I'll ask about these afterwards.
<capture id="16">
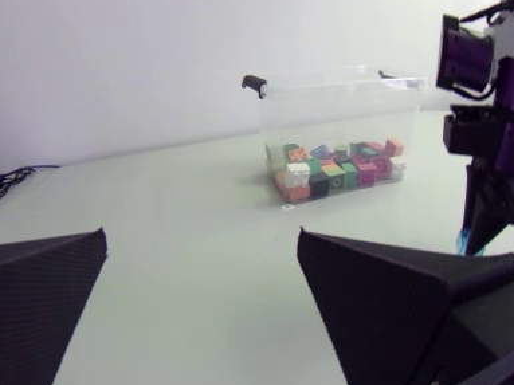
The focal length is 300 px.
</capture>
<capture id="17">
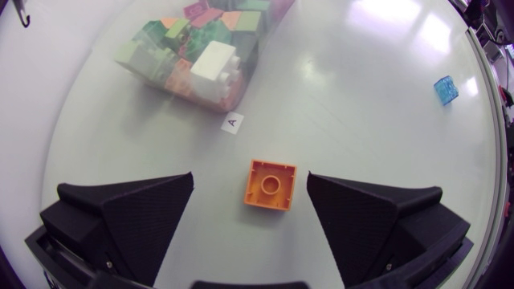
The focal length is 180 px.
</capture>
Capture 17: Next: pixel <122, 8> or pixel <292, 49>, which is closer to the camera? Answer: pixel <292, 49>
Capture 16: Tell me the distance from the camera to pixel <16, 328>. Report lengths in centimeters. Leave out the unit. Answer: 4.7
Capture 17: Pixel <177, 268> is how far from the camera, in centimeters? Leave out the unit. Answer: 12.5
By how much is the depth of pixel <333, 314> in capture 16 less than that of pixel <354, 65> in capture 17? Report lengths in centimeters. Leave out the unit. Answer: 7.3
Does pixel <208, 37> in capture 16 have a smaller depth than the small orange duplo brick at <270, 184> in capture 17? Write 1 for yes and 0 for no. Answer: 0
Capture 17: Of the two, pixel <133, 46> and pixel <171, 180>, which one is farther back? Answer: pixel <133, 46>
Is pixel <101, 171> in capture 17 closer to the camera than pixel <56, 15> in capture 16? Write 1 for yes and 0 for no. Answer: 1
